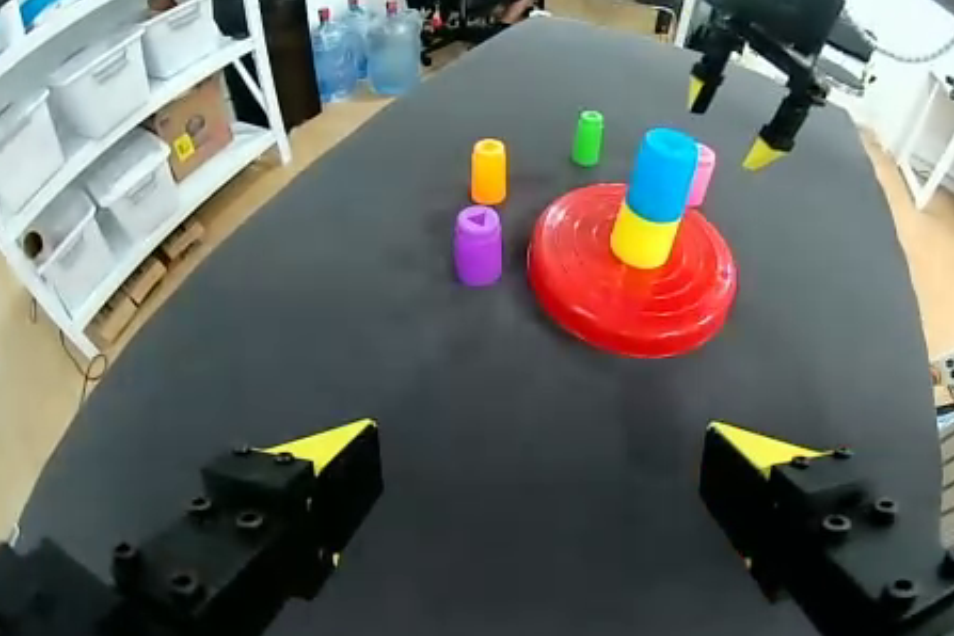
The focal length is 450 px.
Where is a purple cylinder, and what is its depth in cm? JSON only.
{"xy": [479, 250], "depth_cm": 32.0}
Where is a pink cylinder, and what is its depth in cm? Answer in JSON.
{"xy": [711, 159], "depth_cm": 40.7}
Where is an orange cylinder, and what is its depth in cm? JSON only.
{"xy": [487, 154], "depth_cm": 37.4}
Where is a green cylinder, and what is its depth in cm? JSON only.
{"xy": [587, 144], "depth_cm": 44.7}
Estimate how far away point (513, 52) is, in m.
0.676
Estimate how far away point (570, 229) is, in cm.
35.8
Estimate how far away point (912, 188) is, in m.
1.792
